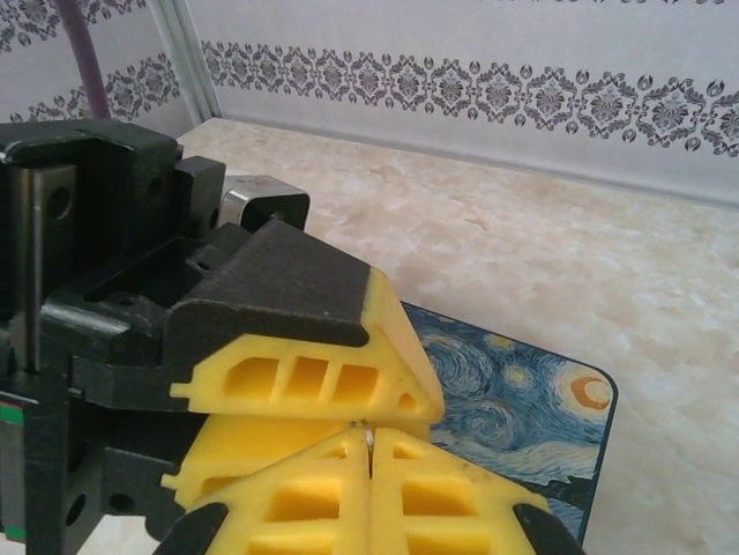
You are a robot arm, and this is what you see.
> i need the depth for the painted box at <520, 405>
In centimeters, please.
Its depth is about 24 cm.
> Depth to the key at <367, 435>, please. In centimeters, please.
Estimated at 9 cm.
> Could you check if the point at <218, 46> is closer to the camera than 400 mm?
No
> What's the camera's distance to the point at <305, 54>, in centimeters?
Somewhere near 64 cm.
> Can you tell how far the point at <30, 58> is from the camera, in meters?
0.57 m, roughly.
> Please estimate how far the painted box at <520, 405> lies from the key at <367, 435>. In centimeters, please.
My estimate is 17 cm.
